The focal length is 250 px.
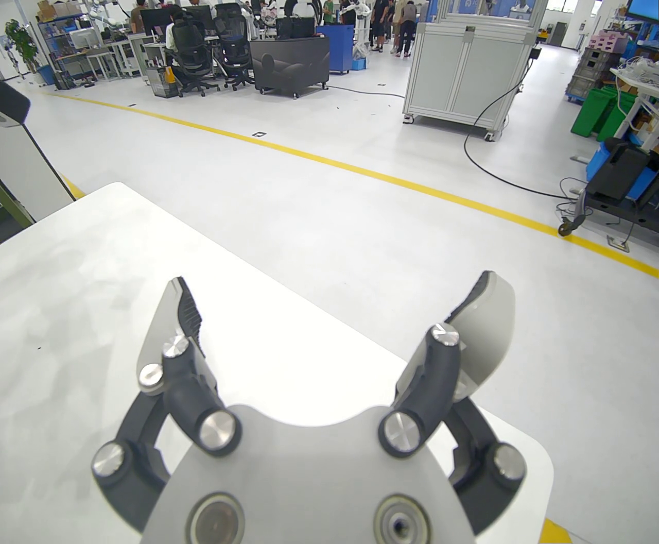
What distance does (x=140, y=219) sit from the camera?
1.734ft

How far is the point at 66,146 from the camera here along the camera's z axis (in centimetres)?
186.2

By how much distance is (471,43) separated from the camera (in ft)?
6.292

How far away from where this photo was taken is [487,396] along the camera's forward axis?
0.798 meters

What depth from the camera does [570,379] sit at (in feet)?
2.682

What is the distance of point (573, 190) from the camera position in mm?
1726

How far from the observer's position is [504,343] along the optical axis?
0.075 meters

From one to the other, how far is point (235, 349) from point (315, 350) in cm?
11.0

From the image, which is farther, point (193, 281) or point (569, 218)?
point (569, 218)

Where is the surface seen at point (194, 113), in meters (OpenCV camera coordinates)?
(-1.265, -1.427, 2.357)

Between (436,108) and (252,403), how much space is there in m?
2.881

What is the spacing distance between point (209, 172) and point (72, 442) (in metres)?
1.805

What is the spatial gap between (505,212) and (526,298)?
702 millimetres

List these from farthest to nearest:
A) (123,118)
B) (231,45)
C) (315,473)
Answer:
(123,118) → (231,45) → (315,473)

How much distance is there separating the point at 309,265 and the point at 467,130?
7.919 feet

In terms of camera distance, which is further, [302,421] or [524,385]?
[524,385]

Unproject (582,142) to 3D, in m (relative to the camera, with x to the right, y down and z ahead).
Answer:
(2.753, -1.220, 2.356)

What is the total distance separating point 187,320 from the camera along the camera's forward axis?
0.327 feet

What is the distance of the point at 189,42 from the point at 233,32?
0.425 m

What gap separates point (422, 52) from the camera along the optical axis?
212.1 cm

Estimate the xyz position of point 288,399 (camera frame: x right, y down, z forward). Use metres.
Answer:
(-0.043, 0.168, 0.288)

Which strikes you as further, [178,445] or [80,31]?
[80,31]

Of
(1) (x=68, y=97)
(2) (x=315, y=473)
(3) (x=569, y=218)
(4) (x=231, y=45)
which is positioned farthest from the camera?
(1) (x=68, y=97)
